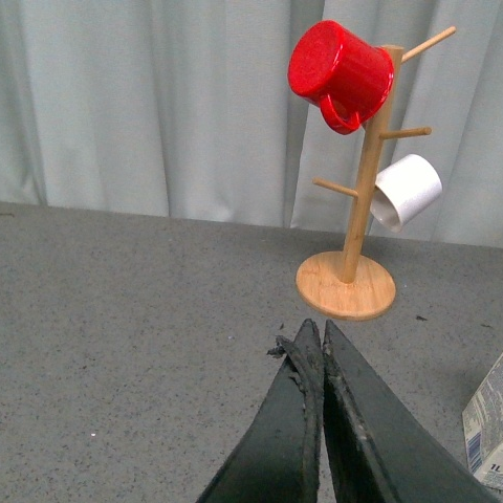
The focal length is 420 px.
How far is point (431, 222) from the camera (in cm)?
66.4
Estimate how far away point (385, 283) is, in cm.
55.8
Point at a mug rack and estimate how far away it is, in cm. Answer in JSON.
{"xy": [343, 283], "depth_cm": 55.1}
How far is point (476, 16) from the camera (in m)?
0.49
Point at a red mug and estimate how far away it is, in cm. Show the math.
Pixel: (343, 73)
Opposite edges: (303, 36), (379, 108)
Size in the image = √((379 − 303)² + (108 − 36)²) = 105 px
Real size ≈ 9.4 cm
Distance from the camera = focal length × real size / size in the image = 420 × 9.4 / 105 = 37.6 cm
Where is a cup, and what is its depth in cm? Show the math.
Pixel: (408, 186)
Opposite edges: (374, 215), (431, 165)
Size in the image = √((431 − 374)² + (215 − 165)²) = 76 px
Real size ≈ 9.3 cm
Distance from the camera = focal length × real size / size in the image = 420 × 9.3 / 76 = 51.4 cm
